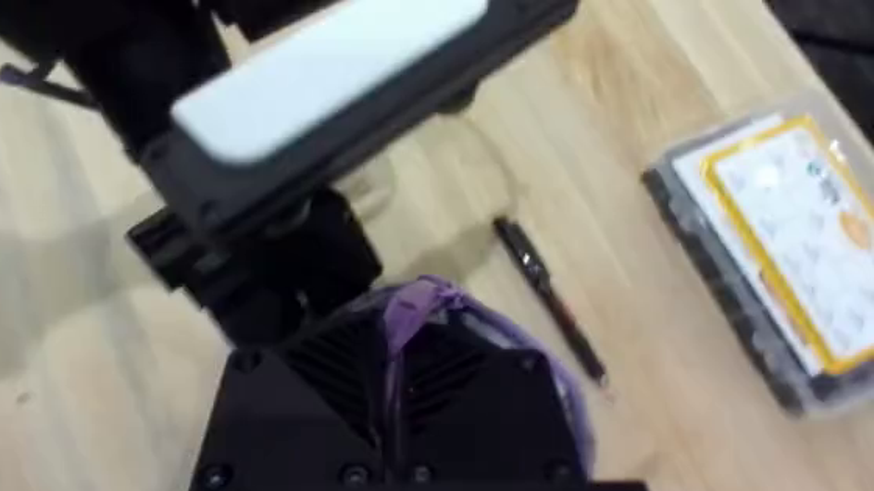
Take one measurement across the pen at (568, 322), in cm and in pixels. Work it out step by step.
Real span ≈ 13.1 cm
Endpoints: (500, 218), (607, 382)
Span in the image = √((607 − 500)² + (382 − 218)²) = 196 px
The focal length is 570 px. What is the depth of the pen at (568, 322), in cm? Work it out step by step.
Distance from the camera = focal length × real span ÷ span in the image = 570 × 13.1 ÷ 196 = 38.1 cm
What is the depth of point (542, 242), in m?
0.406
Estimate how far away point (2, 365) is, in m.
0.375
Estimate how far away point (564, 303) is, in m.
0.389
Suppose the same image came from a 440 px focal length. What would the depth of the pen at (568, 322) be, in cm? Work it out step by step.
Distance from the camera = focal length × real span ÷ span in the image = 440 × 13.1 ÷ 196 = 29.4 cm
